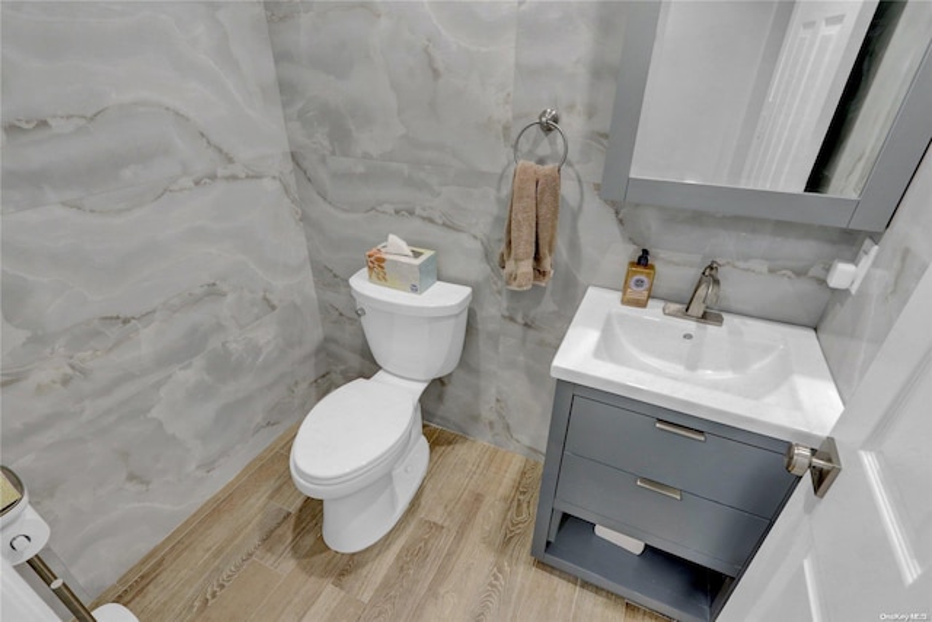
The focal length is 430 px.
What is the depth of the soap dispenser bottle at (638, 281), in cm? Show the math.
Edges: (645, 248), (633, 306)
Physical size: about 17.1 cm
Size in pixels = sqrt((645 - 633)^2 + (306 - 248)^2) = 59 px
Depth = focal length * physical size / size in pixels = 430 * 17.1 / 59 = 124.6 cm
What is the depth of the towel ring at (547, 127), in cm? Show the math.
Edges: (558, 113), (558, 168)
Physical size: about 15.3 cm
Size in pixels = 168 - 113 = 55 px
Depth = focal length * physical size / size in pixels = 430 * 15.3 / 55 = 119.6 cm
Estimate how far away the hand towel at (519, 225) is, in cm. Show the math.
Edges: (523, 160), (516, 290)
Physical size: about 37.4 cm
Size in pixels = sqrt((523 - 516)^2 + (290 - 160)^2) = 130 px
Depth = focal length * physical size / size in pixels = 430 * 37.4 / 130 = 123.7 cm
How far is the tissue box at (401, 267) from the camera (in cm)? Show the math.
Edges: (366, 265), (437, 272)
Physical size: about 24.3 cm
Size in pixels = sqrt((437 - 366)^2 + (272 - 265)^2) = 71 px
Depth = focal length * physical size / size in pixels = 430 * 24.3 / 71 = 147.2 cm
